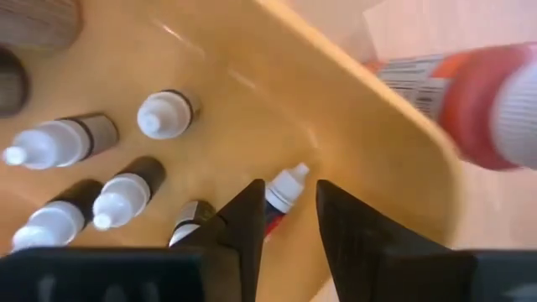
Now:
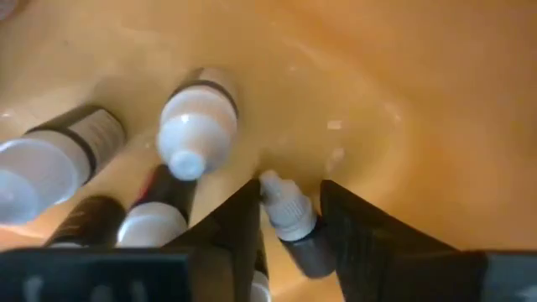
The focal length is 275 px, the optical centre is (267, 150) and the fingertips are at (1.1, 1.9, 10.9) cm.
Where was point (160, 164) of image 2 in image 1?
[139, 156]
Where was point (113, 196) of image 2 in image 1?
[99, 181]
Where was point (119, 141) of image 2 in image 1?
[114, 138]
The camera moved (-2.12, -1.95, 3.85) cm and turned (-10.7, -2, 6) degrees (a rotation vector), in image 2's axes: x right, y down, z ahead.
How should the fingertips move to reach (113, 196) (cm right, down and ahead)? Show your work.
In image 1: (99, 181)
Lens distortion: small
Corrected for the turn = (99, 181) rotated by (10.7, 2, -6) degrees = (115, 146)
Parallax in y = 146 - 196 = -50 px
Pixels from centre = 146 - 150 = -4 px
Depth = (focal length * move down - pixels from centre * move ahead) / parallax = (275 * (-1.95) - (-4) * 3.85) / (-50) = (-536.25 - (-15.4)) / (-50) = -520.85 / (-50) = 10.4 cm
Right of the camera = (x - centre x) * depth / focal length = (113 - 267) * 10.4 / 275 = -5.8 cm
Down from the camera = (y - centre y) * depth / focal length = (196 - 150) * 10.4 / 275 = 1.7 cm
From the fingertips = (right, down, depth) - fingertips = (-5.8, 1.7, 10.4) - (1.1, 1.9, 10.9) = (-6.9, -0.2, -0.5) cm
Between the fingers? no
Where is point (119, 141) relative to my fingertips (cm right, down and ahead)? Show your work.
In image 1: (114, 138)
Lens distortion: small
Corrected for the turn = (114, 138) rotated by (10.7, 2, -6) degrees = (120, 102)
Parallax in y = 102 - 141 = -39 px
Pixels from centre = 102 - 150 = -48 px
Depth = (focal length * move down - pixels from centre * move ahead) / parallax = (275 * (-1.95) - (-48) * 3.85) / (-39) = (-536.25 - (-184.8)) / (-39) = -351.45 / (-39) = 9.0 cm
Right of the camera = (x - centre x) * depth / focal length = (119 - 267) * 9.0 / 275 = -4.8 cm
Down from the camera = (y - centre y) * depth / focal length = (141 - 150) * 9.0 / 275 = -0.3 cm
From the fingertips = (right, down, depth) - fingertips = (-4.8, -0.3, 9.0) - (1.1, 1.9, 10.9) = (-5.9, -2.2, -1.9) cm
Between the fingers? no
